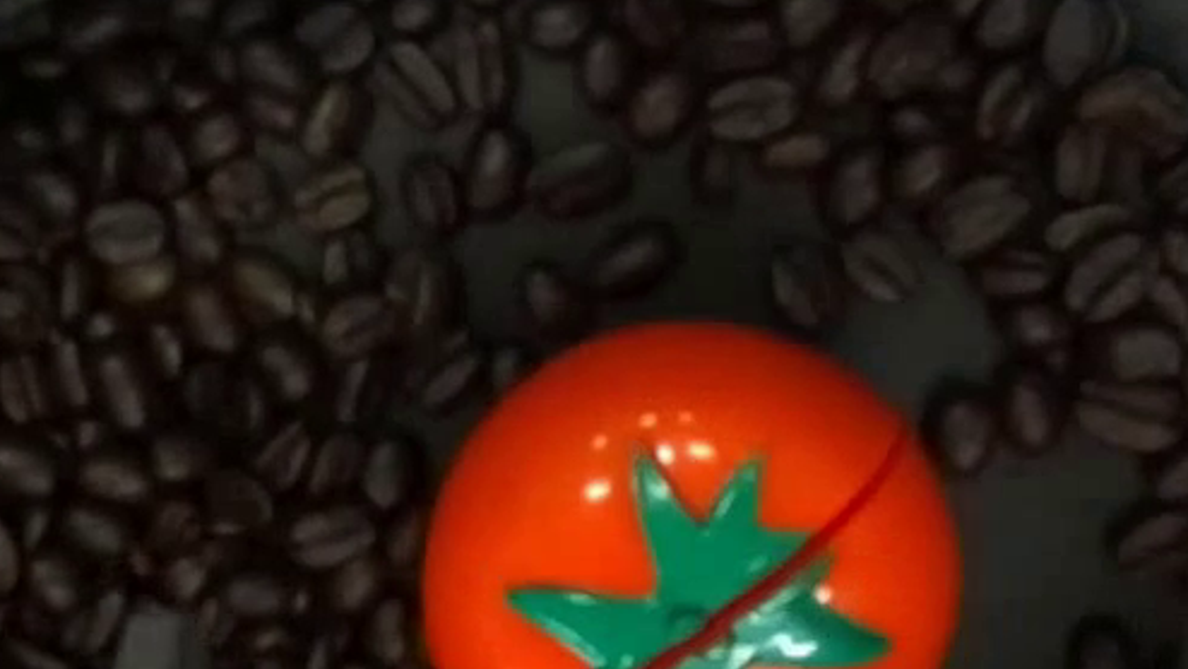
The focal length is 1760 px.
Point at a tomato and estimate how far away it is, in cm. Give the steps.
Position in the image: (696, 542)
Edges: (424, 582), (958, 582)
Apparent size = 958 - 424 = 534 px
Physical size ≈ 6.0 cm
Depth = focal length · physical size / apparent size = 1760 · 6.0 / 534 = 19.8 cm
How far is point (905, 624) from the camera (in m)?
0.19
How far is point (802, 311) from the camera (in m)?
0.22
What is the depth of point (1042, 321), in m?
0.21
